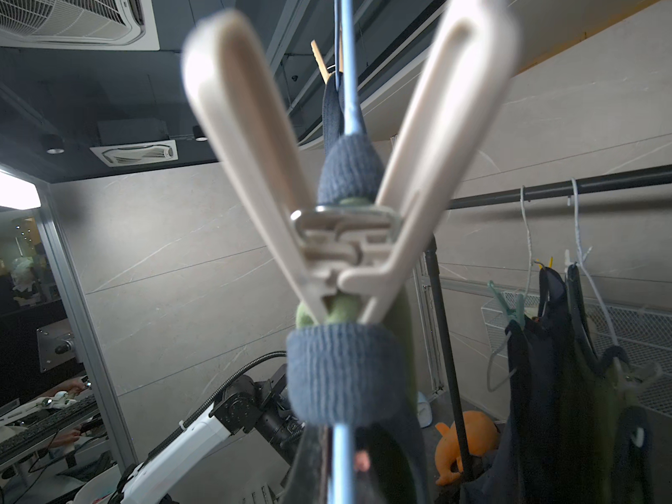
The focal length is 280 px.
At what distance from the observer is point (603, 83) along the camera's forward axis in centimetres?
53.0

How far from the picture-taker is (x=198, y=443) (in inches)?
2.87

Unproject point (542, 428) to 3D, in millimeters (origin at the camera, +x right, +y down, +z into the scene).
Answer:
(295, 235, 401)

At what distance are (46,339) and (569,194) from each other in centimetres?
111.1

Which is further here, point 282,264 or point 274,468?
point 274,468

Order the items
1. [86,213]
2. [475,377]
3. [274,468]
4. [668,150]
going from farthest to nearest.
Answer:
[475,377], [274,468], [86,213], [668,150]

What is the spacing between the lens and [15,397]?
0.66 metres

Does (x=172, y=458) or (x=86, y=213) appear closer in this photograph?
(x=172, y=458)

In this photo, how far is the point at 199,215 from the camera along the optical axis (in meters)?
0.76

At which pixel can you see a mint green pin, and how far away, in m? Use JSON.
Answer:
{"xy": [520, 310], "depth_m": 0.379}

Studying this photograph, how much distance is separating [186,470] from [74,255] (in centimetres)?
80.7

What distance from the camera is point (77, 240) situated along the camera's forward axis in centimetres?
64.8

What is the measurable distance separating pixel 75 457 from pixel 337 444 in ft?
3.39

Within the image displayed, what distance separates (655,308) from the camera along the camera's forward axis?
55.0cm

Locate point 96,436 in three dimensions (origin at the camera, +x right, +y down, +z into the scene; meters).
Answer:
(-0.635, 0.457, 0.752)

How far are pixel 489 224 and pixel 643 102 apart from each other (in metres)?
0.37

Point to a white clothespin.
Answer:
(350, 245)

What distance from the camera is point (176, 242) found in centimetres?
73.8

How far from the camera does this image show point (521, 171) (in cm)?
69.7
